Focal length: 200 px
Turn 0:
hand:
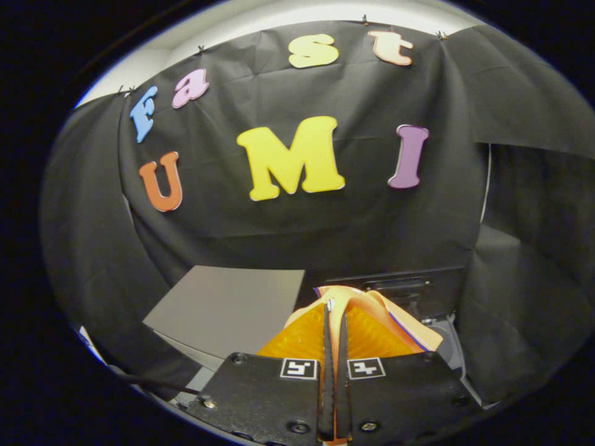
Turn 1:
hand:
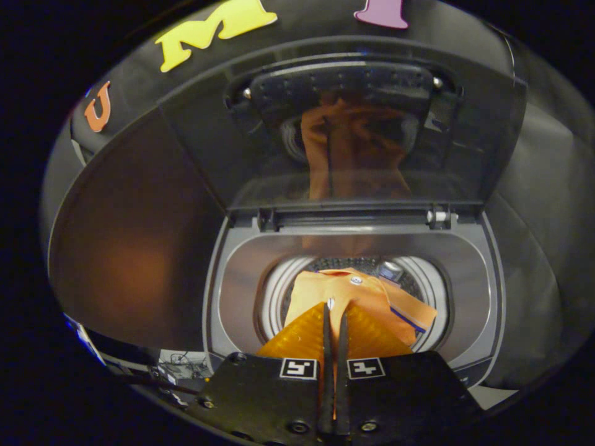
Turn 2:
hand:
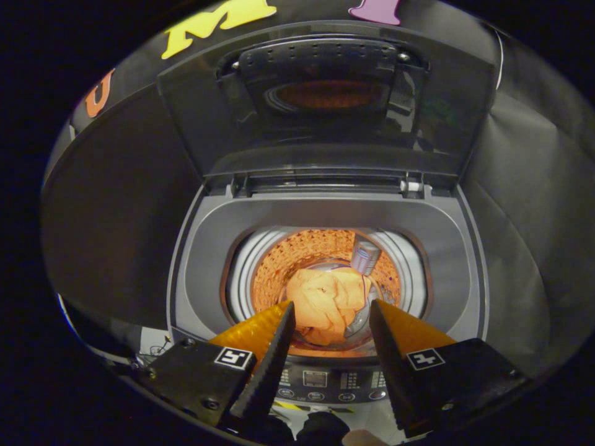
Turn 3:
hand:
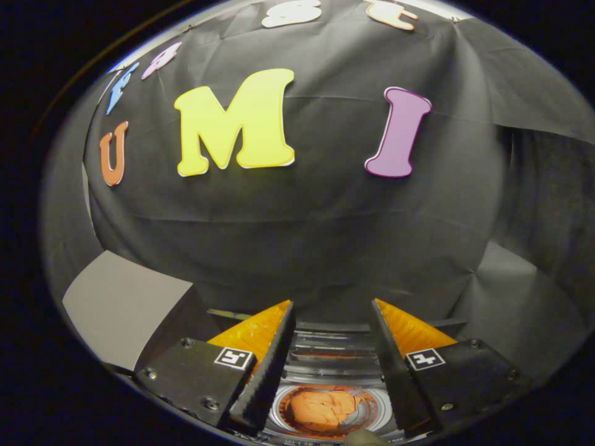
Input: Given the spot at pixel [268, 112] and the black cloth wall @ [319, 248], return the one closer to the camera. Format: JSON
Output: {"answer": "spot at pixel [268, 112]"}
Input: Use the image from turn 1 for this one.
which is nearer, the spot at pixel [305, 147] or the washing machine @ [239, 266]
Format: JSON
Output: {"answer": "spot at pixel [305, 147]"}
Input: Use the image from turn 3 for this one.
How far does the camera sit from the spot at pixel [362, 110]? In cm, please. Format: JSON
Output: {"answer_cm": 39.7}
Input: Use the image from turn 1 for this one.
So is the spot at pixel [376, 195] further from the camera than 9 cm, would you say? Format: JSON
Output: {"answer": true}
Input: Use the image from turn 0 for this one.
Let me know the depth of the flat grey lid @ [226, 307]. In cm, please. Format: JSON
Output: {"answer_cm": 40.5}
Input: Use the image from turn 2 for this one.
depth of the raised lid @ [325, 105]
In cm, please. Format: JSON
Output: {"answer_cm": 16.2}
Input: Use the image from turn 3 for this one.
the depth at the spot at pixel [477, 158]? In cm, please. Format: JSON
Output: {"answer_cm": 34.5}
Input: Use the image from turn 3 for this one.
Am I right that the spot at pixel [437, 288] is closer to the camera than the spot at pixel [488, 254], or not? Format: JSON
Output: {"answer": false}
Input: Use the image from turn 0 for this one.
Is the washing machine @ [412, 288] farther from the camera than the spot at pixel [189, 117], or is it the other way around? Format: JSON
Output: {"answer": "spot at pixel [189, 117]"}
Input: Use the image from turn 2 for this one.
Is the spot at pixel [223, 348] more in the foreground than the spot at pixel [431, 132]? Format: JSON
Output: {"answer": true}
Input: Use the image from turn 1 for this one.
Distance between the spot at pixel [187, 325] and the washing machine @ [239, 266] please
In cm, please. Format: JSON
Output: {"answer_cm": 16.1}
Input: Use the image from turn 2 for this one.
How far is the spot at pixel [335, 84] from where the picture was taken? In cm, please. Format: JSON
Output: {"answer_cm": 14.0}
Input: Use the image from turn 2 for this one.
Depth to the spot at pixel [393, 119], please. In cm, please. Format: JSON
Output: {"answer_cm": 15.7}
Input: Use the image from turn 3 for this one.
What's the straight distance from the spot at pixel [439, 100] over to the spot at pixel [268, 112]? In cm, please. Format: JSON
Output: {"answer_cm": 45.0}
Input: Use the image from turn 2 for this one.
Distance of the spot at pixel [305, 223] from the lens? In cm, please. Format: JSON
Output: {"answer_cm": 25.0}
